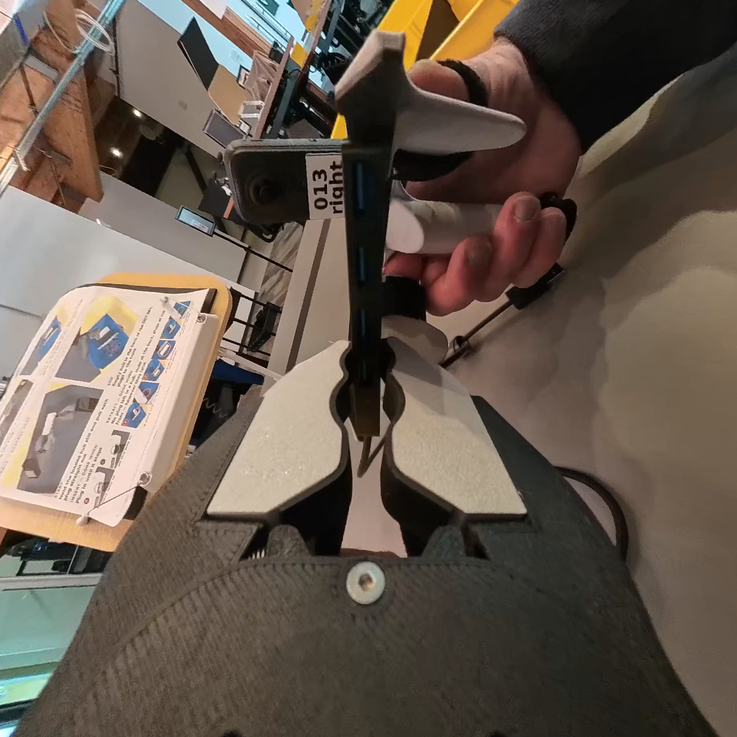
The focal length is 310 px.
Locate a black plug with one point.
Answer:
[536,289]

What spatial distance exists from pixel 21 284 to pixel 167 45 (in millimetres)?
4551

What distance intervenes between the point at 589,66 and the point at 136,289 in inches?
20.52

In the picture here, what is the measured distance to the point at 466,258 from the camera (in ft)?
0.52

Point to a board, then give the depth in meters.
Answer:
(99, 395), 0.382 meters

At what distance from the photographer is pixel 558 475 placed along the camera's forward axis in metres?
0.07

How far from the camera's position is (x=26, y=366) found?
455mm

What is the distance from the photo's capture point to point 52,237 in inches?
142.89

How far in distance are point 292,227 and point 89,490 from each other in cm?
451.8

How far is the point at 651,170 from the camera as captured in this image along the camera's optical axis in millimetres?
183

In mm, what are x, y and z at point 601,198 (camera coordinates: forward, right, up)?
(203, 153, 112)

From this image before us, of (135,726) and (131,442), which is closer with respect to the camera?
(135,726)

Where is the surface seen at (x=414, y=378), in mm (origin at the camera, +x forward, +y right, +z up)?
(101, 15, -3)

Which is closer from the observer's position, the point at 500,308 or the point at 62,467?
the point at 500,308

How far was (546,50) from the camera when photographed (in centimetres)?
14.7

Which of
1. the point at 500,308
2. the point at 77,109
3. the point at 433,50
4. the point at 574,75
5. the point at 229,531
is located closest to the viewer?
the point at 229,531

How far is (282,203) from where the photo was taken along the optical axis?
20.0cm

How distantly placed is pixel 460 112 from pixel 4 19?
449.6cm

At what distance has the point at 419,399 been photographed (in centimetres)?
9.2
